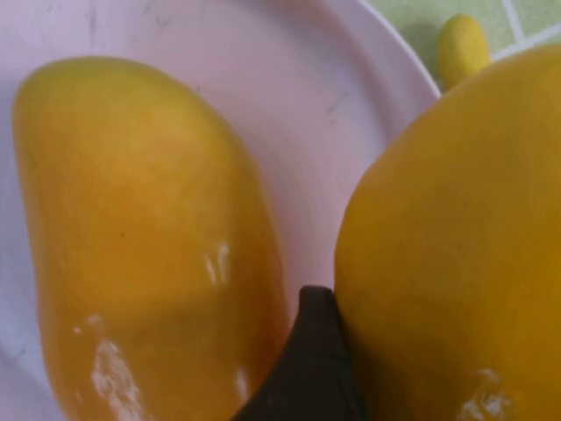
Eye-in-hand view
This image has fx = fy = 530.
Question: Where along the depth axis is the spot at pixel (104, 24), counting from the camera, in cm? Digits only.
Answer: 16.2

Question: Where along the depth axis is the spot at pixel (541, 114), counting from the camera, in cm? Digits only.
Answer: 7.6

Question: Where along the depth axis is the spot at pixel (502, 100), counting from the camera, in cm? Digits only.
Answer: 8.0

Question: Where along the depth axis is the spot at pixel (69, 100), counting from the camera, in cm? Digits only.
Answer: 11.8

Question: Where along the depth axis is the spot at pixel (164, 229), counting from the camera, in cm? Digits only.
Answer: 12.1

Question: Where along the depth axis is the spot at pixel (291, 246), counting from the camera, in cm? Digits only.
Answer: 17.6

